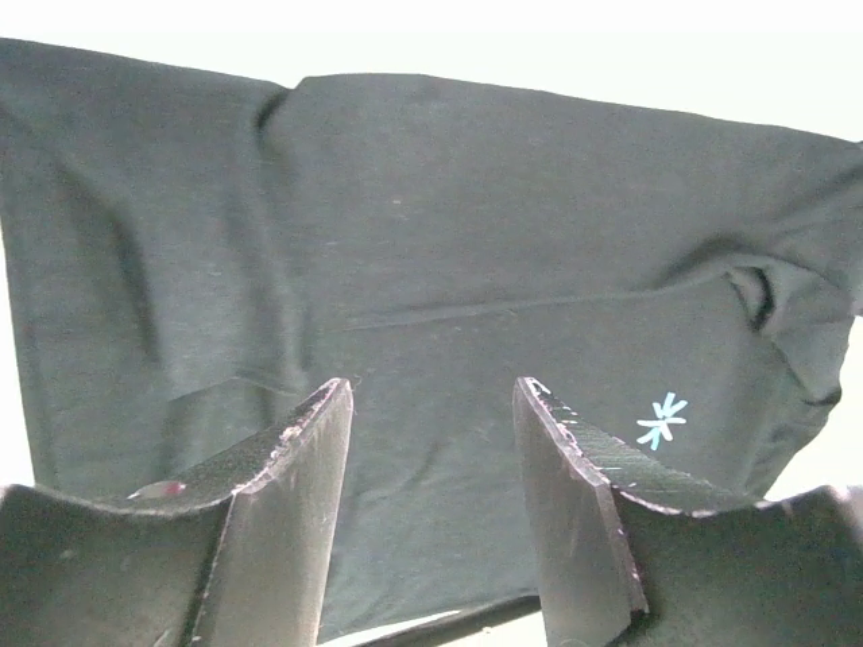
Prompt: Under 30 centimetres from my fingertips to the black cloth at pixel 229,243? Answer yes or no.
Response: yes

